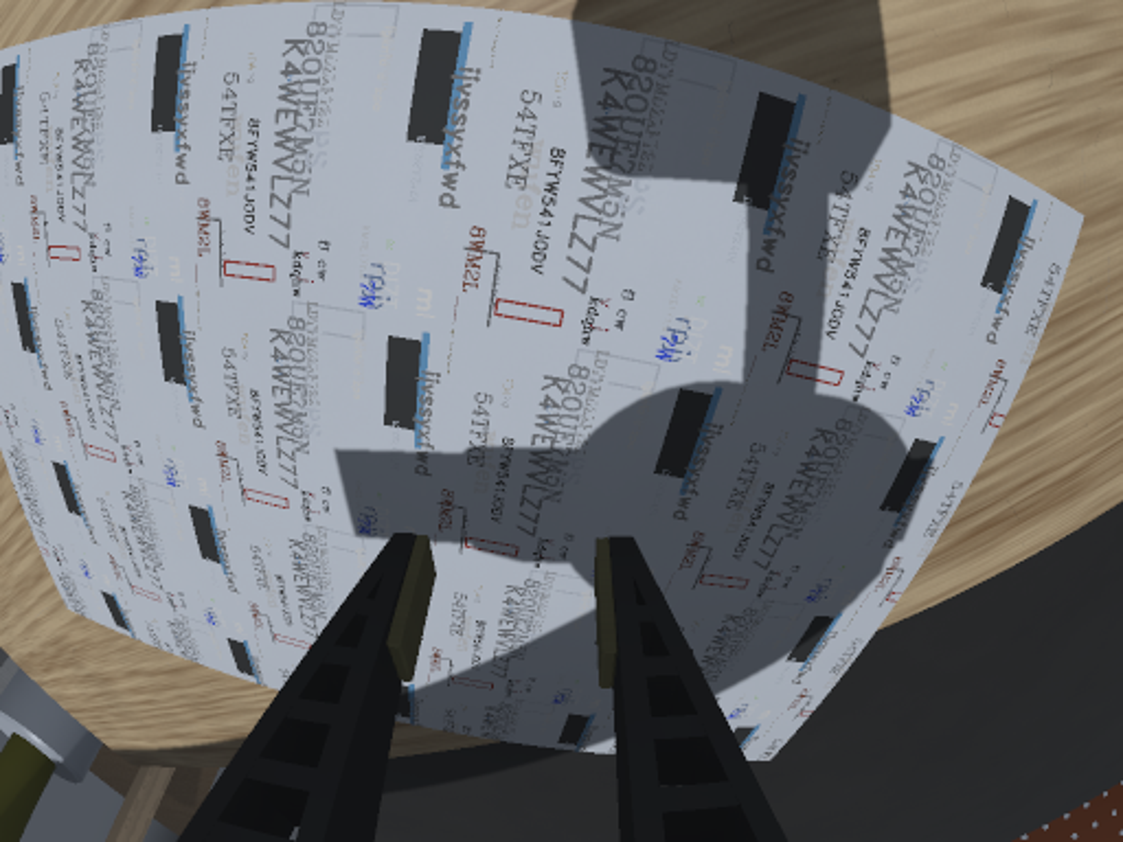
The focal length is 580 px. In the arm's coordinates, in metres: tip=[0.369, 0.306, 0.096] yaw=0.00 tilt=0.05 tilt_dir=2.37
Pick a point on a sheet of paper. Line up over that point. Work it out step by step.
Sheet of paper: at (494, 345)
Where the gripper would land: (524, 483)
Error right in the picture ≈ -0.004 m
Error up in the picture ≈ 0.033 m
Picture right, in the arm's axes = (cos(yaw), sin(yaw)) = (cos(0.00), sin(0.00)) = (1.000, 0.000)
Picture up, in the arm's axes = (-sin(yaw), cos(yaw)) = (0.000, 1.000)
Move = error right × picture right + error up × picture up = -0.004 × (1.000, 0.000) + 0.033 × (0.000, 1.000) = (-0.004, 0.033) m
Target = tip + move = (0.369, 0.306) + (-0.004, 0.033) = (0.365, 0.339) m
Length of the move = √((-0.004)² + 0.033²) = 0.033 m
Lined up before the move (within 0.02 m)? 0.033 ≥ 0.02, so no
